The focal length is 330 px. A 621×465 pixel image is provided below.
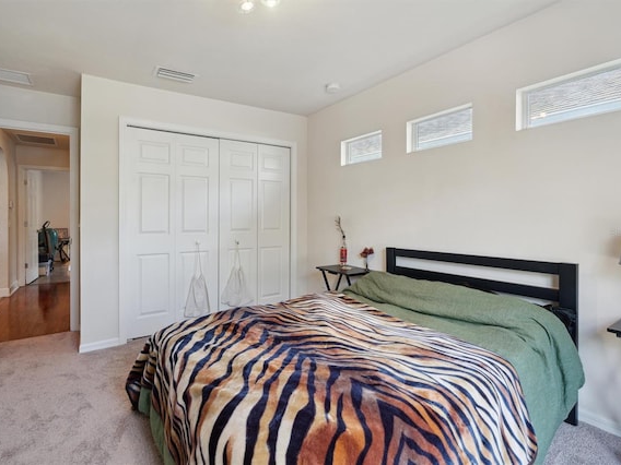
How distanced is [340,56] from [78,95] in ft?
9.03

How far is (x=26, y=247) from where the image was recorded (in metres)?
5.92

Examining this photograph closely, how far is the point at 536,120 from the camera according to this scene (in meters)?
2.26

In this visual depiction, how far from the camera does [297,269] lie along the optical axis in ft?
14.2

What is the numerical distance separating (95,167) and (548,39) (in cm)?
366

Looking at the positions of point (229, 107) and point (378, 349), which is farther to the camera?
point (229, 107)

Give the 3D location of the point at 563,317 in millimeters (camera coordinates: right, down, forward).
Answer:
(1467, 492, 1995)

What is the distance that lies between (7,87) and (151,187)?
1636mm

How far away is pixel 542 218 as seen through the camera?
2178mm

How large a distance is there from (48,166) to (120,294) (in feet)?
12.8

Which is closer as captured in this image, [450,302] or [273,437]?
[273,437]

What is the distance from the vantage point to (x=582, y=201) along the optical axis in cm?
202

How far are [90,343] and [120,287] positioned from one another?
0.55m

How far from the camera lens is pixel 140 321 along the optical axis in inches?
132

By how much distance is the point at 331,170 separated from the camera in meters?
3.94

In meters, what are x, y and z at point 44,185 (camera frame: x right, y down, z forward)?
(-6.68, -1.19, 8.17)

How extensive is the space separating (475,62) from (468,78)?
0.35 feet

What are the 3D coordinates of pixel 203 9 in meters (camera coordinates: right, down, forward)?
(-0.68, -1.42, 2.11)

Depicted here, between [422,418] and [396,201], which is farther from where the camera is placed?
[396,201]

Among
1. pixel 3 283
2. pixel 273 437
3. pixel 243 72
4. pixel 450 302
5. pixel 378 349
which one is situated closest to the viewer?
pixel 273 437

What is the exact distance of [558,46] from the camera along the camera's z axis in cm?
211

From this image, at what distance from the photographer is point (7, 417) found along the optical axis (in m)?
1.96

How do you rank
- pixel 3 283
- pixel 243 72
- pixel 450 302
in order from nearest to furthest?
1. pixel 450 302
2. pixel 243 72
3. pixel 3 283
